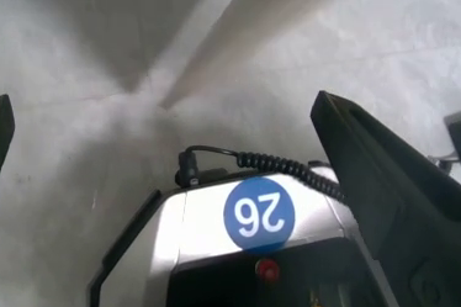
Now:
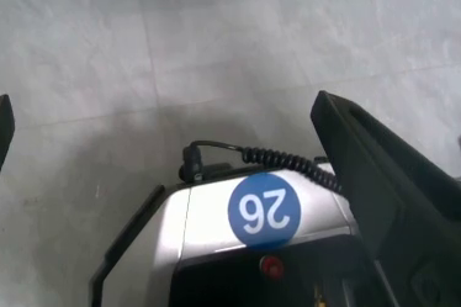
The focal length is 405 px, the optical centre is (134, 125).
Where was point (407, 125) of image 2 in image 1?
[394, 105]
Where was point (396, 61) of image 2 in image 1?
[382, 43]
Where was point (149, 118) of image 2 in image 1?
[141, 99]
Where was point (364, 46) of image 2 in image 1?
[350, 29]
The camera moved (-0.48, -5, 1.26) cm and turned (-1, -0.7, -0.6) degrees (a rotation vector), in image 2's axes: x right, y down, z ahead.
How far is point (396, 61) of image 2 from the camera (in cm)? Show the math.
Match in image 1: (382, 43)
Lens distortion: small
With the camera's turn undone = (382, 43) rotated by (1, 0.7, 0.6) degrees = (391, 38)
Disparity in y = 38 - 61 = -23 px
Pixels from centre = 38 - 125 = -87 px
Depth = (focal length * move down - pixels from centre * move ahead) / disparity = (405 * (-5) - (-87) * 1.26) / (-23) = (-2025 - (-109.62)) / (-23) = -1915.38 / (-23) = 83.3 cm
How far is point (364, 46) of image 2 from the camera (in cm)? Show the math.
Match in image 1: (350, 29)
Lens distortion: small
With the camera's turn undone = (350, 29) rotated by (1, 0.7, 0.6) degrees = (358, 23)
Disparity in y = 23 - 46 = -23 px
Pixels from centre = 23 - 125 = -102 px
Depth = (focal length * move down - pixels from centre * move ahead) / disparity = (405 * (-5) - (-102) * 1.26) / (-23) = (-2025 - (-128.52)) / (-23) = -1896.48 / (-23) = 82.5 cm
